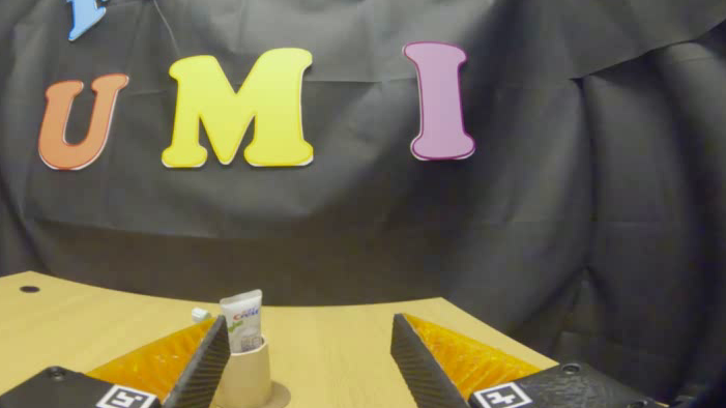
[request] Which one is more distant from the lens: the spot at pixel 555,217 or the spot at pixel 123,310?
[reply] the spot at pixel 555,217
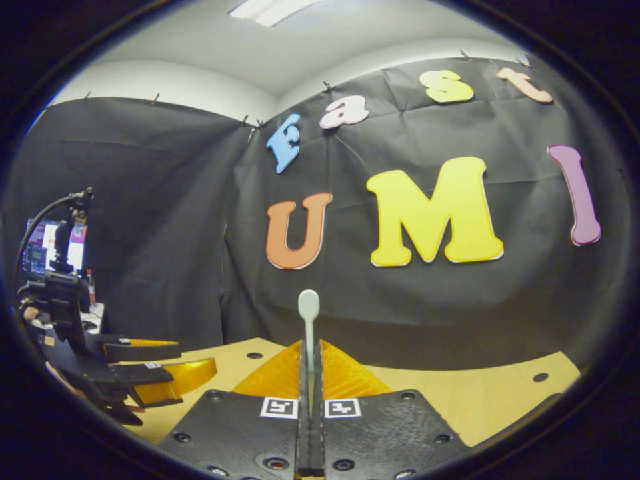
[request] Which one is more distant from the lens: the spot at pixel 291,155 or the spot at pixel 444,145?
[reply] the spot at pixel 291,155
